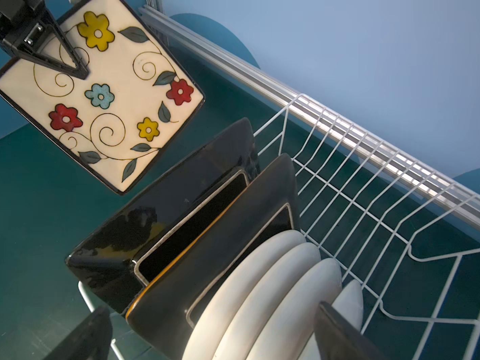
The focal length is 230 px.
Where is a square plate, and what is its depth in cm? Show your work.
Position in the image: (112, 117)
Endpoints: (54, 142), (150, 33)
Apparent size = sqrt((150 - 54)^2 + (142 - 33)^2) = 145 px
True size: about 20.2 cm
Depth = focal length * true size / apparent size = 230 * 20.2 / 145 = 32.0 cm
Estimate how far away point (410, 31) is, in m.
0.318
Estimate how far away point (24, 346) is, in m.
0.332
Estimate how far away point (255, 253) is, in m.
0.204
